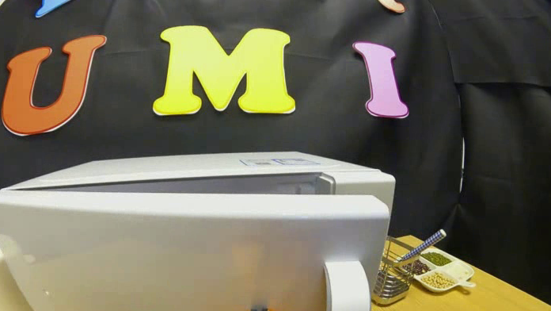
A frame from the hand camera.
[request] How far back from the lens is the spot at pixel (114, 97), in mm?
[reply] About 479 mm.
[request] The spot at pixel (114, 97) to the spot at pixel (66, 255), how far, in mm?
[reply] About 493 mm.
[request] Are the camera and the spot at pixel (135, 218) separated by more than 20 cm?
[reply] No.
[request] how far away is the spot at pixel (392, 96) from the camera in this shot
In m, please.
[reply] About 0.70 m.
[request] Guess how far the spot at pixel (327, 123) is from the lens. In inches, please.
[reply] About 26 in.
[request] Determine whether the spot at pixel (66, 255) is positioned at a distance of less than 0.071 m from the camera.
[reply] No.
